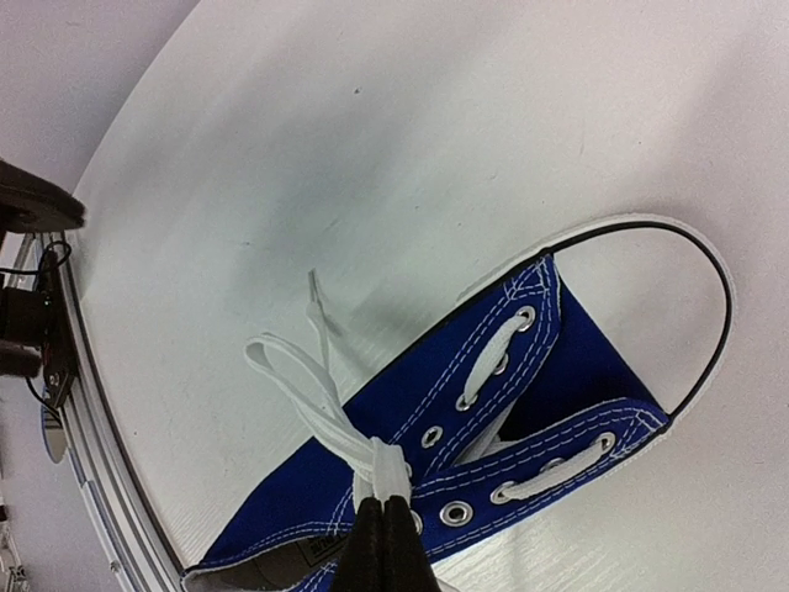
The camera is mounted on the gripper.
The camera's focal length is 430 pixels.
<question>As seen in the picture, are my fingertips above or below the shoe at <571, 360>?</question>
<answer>below</answer>
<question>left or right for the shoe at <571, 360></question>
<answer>right</answer>
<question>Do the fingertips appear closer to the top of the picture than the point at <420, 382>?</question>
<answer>no</answer>
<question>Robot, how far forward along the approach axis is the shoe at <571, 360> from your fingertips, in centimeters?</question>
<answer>~4.2 centimeters</answer>
